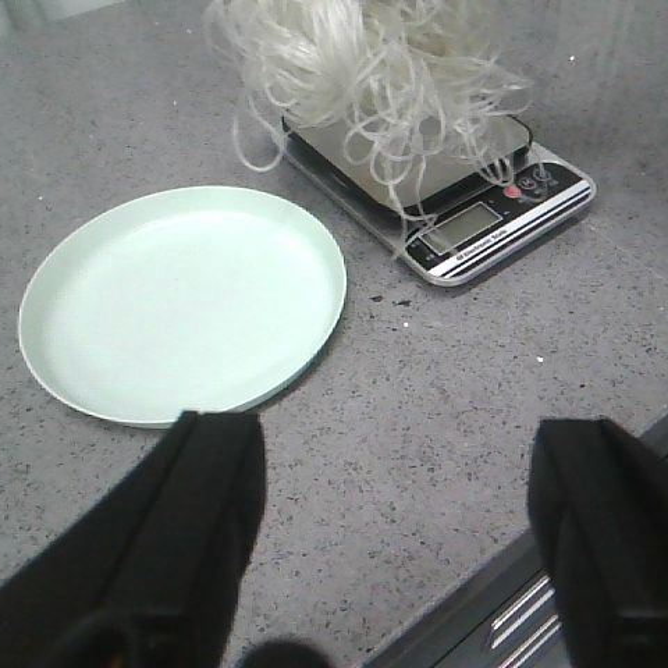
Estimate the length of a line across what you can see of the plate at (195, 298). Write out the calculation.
Real span ≈ 18.1 cm
Opposite edges: (20, 340), (344, 269)
Span in the image = √((344 − 20)² + (340 − 269)²) = 332 px
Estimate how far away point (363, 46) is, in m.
0.340
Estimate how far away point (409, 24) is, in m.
0.347
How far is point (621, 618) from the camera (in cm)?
7.5
